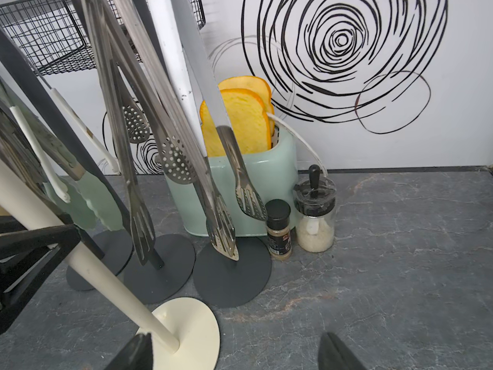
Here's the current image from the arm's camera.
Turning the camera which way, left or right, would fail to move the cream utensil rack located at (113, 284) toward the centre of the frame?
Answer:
right
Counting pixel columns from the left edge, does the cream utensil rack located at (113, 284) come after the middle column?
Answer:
no
